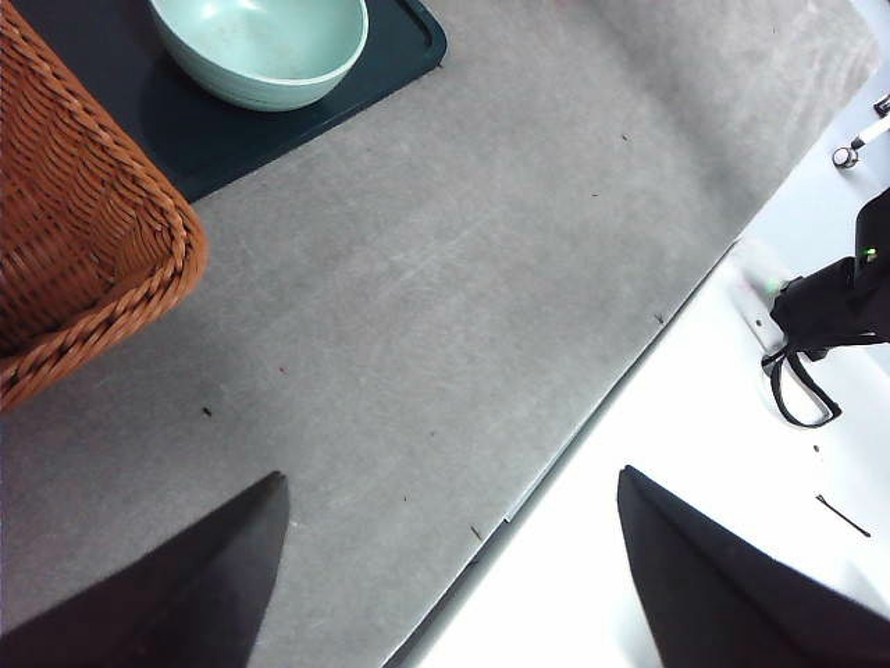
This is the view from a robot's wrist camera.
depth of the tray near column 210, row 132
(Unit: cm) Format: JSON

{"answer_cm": 37.0}

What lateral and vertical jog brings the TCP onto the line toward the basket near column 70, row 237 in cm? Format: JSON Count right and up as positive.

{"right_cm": -18.9, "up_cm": 0.7}

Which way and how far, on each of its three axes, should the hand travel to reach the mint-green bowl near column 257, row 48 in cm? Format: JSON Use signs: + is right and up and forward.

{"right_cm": -12.7, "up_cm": 10.1, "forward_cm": 33.7}

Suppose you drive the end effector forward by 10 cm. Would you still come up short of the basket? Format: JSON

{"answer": true}

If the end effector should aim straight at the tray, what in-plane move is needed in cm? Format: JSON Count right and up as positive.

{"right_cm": -14.4, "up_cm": 5.2}

